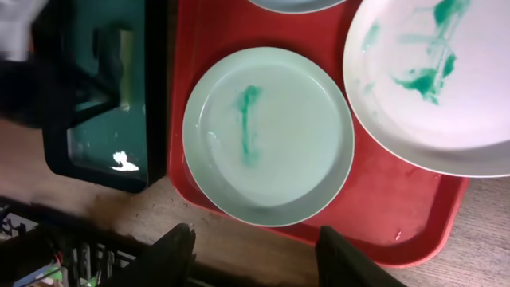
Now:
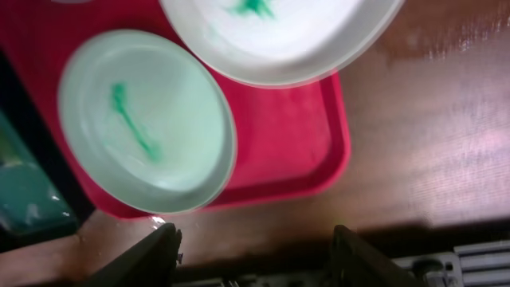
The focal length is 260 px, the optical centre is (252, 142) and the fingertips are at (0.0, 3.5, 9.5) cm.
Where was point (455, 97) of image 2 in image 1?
out of view
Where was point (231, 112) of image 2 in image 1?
[351, 163]
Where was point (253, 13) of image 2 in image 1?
[418, 93]
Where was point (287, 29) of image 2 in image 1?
[443, 120]
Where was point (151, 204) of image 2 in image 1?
[221, 200]
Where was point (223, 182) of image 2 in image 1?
[306, 218]
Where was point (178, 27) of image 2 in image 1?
[345, 73]
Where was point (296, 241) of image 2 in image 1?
out of view
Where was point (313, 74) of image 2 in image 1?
[445, 168]
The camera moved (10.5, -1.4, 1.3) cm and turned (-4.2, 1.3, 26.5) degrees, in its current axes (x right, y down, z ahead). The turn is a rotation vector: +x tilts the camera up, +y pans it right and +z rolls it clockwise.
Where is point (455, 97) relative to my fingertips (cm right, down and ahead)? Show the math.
Same point in image 1: out of view, so can't triangulate
Depth by eye ≈ 21.8 cm
Right of the camera ≈ 17.3 cm
Down from the camera ≈ -3.8 cm
From the fingertips = (right, down, depth) - fingertips = (17.3, -3.8, 21.8) - (0.0, 3.5, 9.5) = (17.3, -7.3, 12.3) cm
Is that point where the fingertips would close? no
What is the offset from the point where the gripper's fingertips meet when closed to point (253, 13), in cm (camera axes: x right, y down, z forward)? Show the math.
Same point in image 1: (418, 93)
Lens distortion: small
With the camera's turn undone = (418, 93) rotated by (4.2, -1.3, -26.5) degrees = (370, 5)
Shift in x = 370 - 253 = 117 px
Pixels from centre = 370 - 252 = 118 px
Depth = (focal length * move right - pixels from centre * move ahead) / shift = (260 * 10.5 - 118 * 1.3) / 117 = (2730 - 153.4) / 117 = 2576.6 / 117 = 22.0 cm
Right of the camera = (x - centre x) * depth / focal length = (253 - 252) * 22.0 / 260 = 0.1 cm
Down from the camera = (y - centre y) * depth / focal length = (13 - 142) * 22.0 / 260 = -10.9 cm
From the fingertips = (right, down, depth) - fingertips = (0.1, -10.9, 22.0) - (0.0, 3.5, 9.5) = (0.1, -14.4, 12.5) cm
Is that point where the fingertips would close? no
